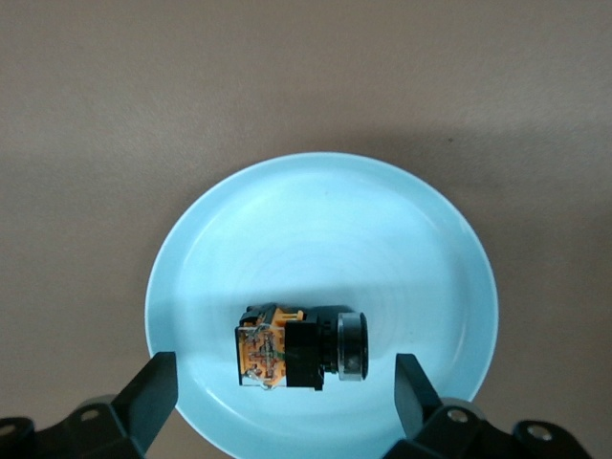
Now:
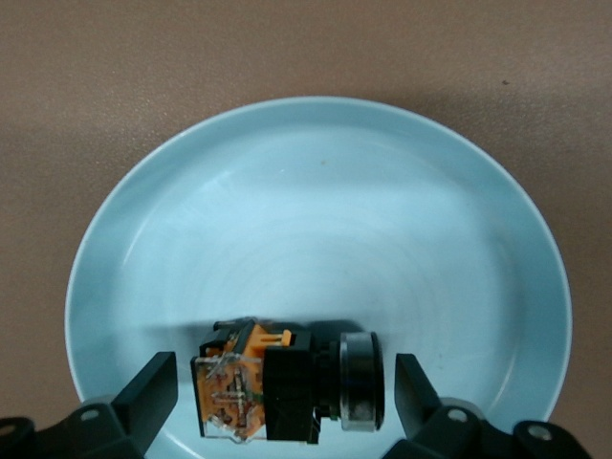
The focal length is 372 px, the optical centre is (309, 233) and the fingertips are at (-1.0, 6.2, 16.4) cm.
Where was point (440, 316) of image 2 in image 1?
[410, 303]
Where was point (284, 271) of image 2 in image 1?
[298, 268]
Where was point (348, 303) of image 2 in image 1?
[343, 292]
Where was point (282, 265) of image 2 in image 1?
[296, 264]
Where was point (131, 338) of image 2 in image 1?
[187, 313]
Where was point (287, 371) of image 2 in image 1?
[301, 337]
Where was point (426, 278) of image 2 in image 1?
[399, 275]
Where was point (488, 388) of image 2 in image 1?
[446, 356]
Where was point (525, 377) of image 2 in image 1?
[470, 347]
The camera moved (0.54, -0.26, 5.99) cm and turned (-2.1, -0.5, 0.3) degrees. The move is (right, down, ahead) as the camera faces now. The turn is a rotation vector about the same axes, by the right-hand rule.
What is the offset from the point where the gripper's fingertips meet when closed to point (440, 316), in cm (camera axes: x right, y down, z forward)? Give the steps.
Same point in image 1: (410, 303)
Lens distortion: small
Without the rotation = (410, 303) rotated by (2.1, 0.5, -0.3) degrees = (413, 289)
Shift in x = 413 − 440 = -27 px
Pixels from centre = 413 − 309 = 104 px
Depth = (focal length × move right − pixels from centre × move ahead) / shift = (372 × 0.54 − 104 × 5.99) / (-27) = (200.88 − 622.96) / (-27) = -422.08 / (-27) = 15.6 cm
Right of the camera = (x − centre x) × depth / focal length = (440 − 309) × 15.6 / 372 = 5.5 cm
Down from the camera = (y − centre y) × depth / focal length = (316 − 233) × 15.6 / 372 = 3.5 cm
From the fingertips = (right, down, depth) − fingertips = (5.5, 3.5, 15.6) − (-1.0, 6.2, 16.4) = (6.5, -2.7, -0.8) cm
Would closing now pinch that exact spot? no
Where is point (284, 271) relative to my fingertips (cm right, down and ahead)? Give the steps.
Same point in image 1: (298, 268)
Lens distortion: small
Without the rotation = (298, 268) rotated by (2.1, 0.5, -0.3) degrees = (301, 254)
Shift in x = 301 − 284 = 17 px
Pixels from centre = 301 − 309 = -8 px
Depth = (focal length × move right − pixels from centre × move ahead) / shift = (372 × 0.54 − (-8) × 5.99) / 17 = (200.88 − (-47.92)) / 17 = 248.8 / 17 = 14.6 cm
Right of the camera = (x − centre x) × depth / focal length = (284 − 309) × 14.6 / 372 = -1.0 cm
Down from the camera = (y − centre y) × depth / focal length = (271 − 233) × 14.6 / 372 = 1.5 cm
From the fingertips = (right, down, depth) − fingertips = (-1.0, 1.5, 14.6) − (-1.0, 6.2, 16.4) = (0.0, -4.7, -1.8) cm
Would closing now pinch that exact spot? no
